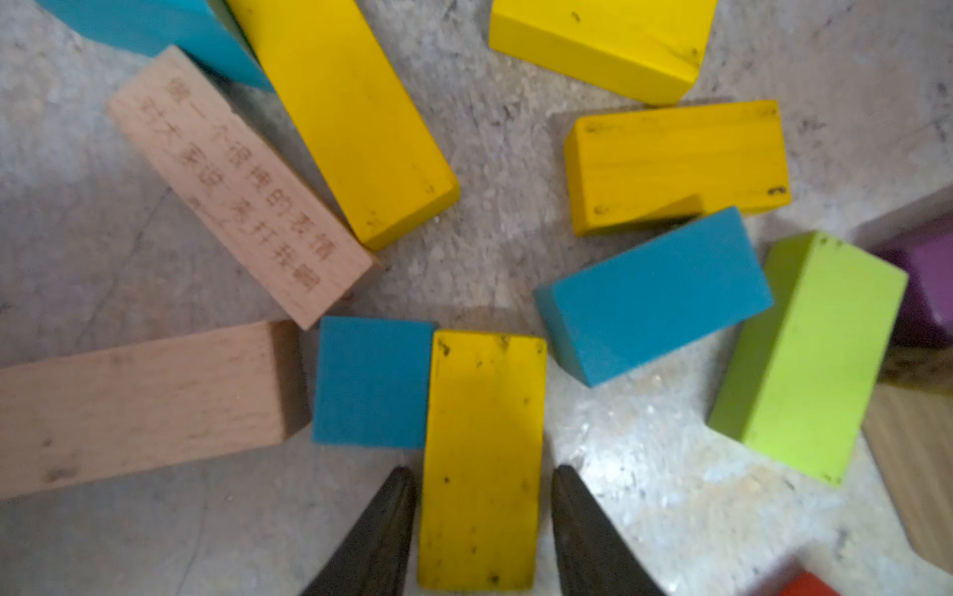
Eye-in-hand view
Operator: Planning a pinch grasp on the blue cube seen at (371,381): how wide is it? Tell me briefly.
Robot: Looks like 2.8 cm.
